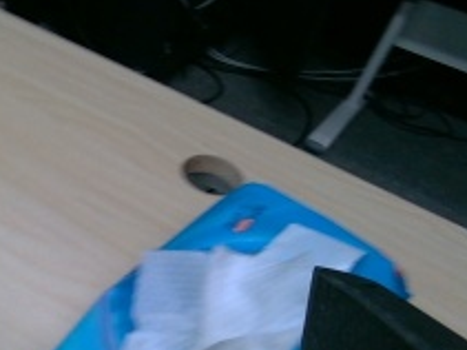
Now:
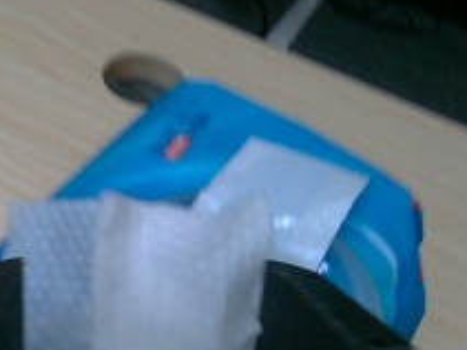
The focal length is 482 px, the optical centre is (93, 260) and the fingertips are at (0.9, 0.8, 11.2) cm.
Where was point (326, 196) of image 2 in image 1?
[337, 260]
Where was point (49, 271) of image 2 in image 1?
[164, 291]
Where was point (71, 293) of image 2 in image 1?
[178, 300]
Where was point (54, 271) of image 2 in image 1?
[167, 291]
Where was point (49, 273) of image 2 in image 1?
[164, 292]
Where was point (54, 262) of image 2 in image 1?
[167, 286]
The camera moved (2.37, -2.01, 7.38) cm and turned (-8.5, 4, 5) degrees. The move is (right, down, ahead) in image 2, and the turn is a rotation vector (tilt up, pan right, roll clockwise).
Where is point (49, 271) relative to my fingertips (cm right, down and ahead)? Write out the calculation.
In image 1: (164, 291)
Lens distortion: small
Without the rotation = (164, 291) rotated by (8.5, -4, -5) degrees = (129, 215)
Shift in x = 129 - 49 = 80 px
Pixels from centre = 129 - 93 = 36 px
Depth = (focal length * move right - pixels from centre * move ahead) / shift = (482 * 2.37 - 36 * 7.38) / 80 = (1142.34 - 265.68) / 80 = 876.66 / 80 = 11.0 cm
Right of the camera = (x - centre x) * depth / focal length = (49 - 93) * 11.0 / 482 = -1.0 cm
Down from the camera = (y - centre y) * depth / focal length = (271 - 260) * 11.0 / 482 = 0.3 cm
From the fingertips = (right, down, depth) - fingertips = (-1.0, 0.3, 11.0) - (0.9, 0.8, 11.2) = (-1.9, -0.5, -0.2) cm
Between the fingers? yes
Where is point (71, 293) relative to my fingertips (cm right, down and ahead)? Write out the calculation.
In image 1: (178, 300)
Lens distortion: small
Without the rotation = (178, 300) rotated by (8.5, -4, -5) degrees = (144, 222)
Shift in x = 144 - 71 = 73 px
Pixels from centre = 144 - 93 = 51 px
Depth = (focal length * move right - pixels from centre * move ahead) / shift = (482 * 2.37 - 51 * 7.38) / 73 = (1142.34 - 376.38) / 73 = 765.96 / 73 = 10.5 cm
Right of the camera = (x - centre x) * depth / focal length = (71 - 93) * 10.5 / 482 = -0.5 cm
Down from the camera = (y - centre y) * depth / focal length = (293 - 260) * 10.5 / 482 = 0.7 cm
From the fingertips = (right, down, depth) - fingertips = (-0.5, 0.7, 10.5) - (0.9, 0.8, 11.2) = (-1.4, -0.1, -0.7) cm
Between the fingers? yes
